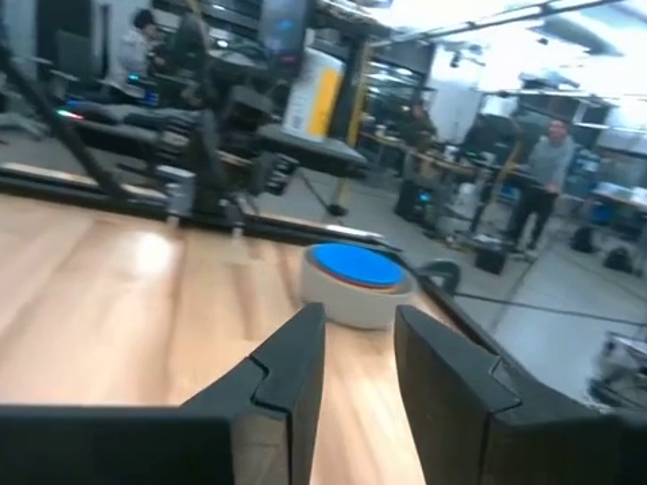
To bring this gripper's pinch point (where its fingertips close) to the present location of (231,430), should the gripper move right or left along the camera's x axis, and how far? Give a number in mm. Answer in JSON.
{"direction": "left", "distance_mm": 18}

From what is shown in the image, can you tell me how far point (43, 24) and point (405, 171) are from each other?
4.006 m

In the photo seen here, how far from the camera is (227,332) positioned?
464 millimetres

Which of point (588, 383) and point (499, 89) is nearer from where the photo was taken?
point (588, 383)

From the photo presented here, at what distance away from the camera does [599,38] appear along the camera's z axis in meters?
4.833

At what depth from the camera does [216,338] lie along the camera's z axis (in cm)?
44.8

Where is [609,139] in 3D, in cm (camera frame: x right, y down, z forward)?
(325.8, -117.2, 493.5)

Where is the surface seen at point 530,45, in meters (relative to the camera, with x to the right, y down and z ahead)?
(2.439, -2.326, 5.131)

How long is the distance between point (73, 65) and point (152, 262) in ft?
14.388

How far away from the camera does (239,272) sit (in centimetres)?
61.4

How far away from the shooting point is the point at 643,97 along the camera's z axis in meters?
4.752

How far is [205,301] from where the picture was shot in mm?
514

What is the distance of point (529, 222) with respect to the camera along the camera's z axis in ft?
16.277

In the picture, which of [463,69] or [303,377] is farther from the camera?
[463,69]

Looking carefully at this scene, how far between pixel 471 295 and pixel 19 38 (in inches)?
176.07

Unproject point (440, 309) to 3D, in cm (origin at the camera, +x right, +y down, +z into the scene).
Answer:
(18.3, 10.4, 68.5)

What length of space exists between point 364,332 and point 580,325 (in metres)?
3.643

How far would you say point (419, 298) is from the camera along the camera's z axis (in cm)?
70.7

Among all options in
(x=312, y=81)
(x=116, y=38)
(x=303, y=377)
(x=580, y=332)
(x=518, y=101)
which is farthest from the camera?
(x=518, y=101)

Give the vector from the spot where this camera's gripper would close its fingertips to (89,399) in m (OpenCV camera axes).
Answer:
(-0.187, 0.099, 0.219)

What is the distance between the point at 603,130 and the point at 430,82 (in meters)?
2.041

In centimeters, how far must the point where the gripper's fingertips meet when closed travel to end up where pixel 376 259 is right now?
50.8

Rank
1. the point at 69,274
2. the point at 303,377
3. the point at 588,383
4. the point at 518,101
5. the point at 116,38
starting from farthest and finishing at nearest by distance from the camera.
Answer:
the point at 518,101, the point at 116,38, the point at 588,383, the point at 69,274, the point at 303,377

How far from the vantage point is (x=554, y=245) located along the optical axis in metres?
5.441

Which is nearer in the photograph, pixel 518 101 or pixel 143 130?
pixel 143 130

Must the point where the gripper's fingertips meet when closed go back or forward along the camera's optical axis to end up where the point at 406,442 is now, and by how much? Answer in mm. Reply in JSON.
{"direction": "forward", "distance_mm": 269}

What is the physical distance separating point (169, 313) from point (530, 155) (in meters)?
5.223
